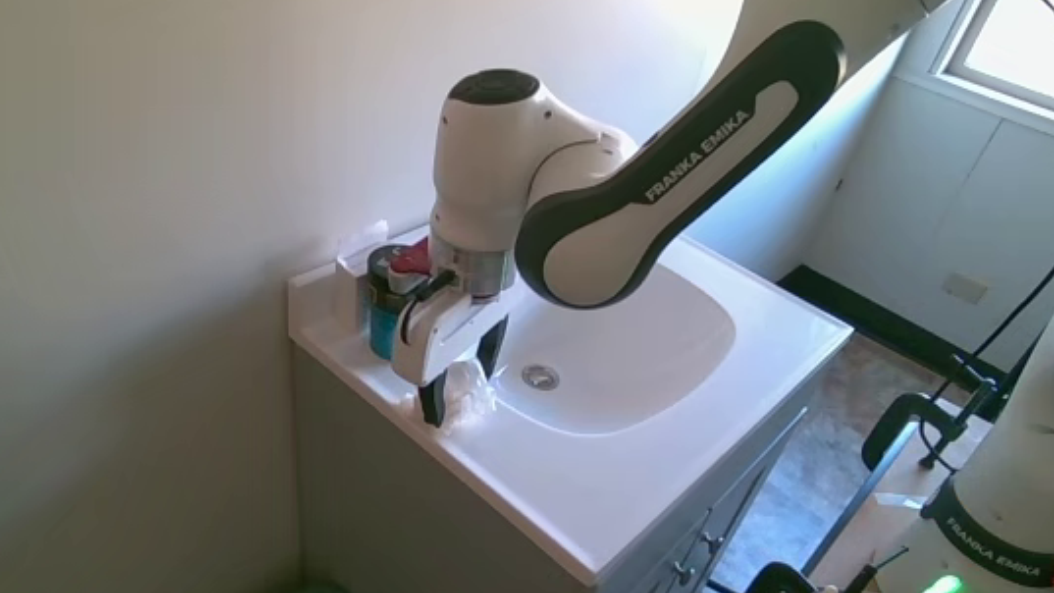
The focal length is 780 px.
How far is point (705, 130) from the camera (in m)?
0.506
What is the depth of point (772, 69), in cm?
48.5
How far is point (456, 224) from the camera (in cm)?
65.3
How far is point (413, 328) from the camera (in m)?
0.672
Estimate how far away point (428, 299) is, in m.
0.667
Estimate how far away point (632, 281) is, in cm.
57.2
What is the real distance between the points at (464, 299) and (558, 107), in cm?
18.3
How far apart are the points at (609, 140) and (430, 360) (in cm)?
24.0
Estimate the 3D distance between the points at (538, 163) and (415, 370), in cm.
20.7
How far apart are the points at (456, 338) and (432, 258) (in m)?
0.078
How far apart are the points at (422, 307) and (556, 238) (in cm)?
16.0
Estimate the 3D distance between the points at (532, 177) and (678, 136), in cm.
15.0
